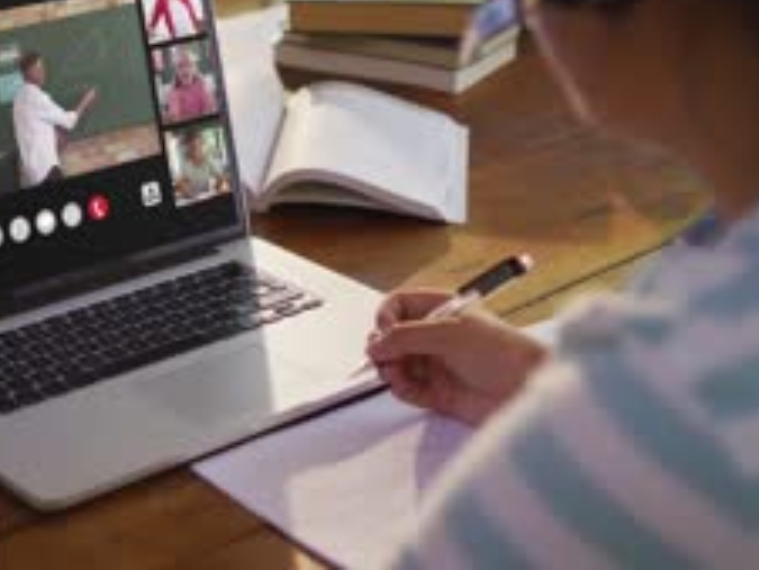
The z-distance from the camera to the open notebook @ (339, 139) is 220 cm.
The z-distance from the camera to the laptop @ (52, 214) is 197 cm.
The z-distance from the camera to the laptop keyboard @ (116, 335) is 191 cm.
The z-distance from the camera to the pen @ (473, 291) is 194 cm.
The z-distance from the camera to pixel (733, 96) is 140 cm.
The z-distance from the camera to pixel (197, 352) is 190 cm.
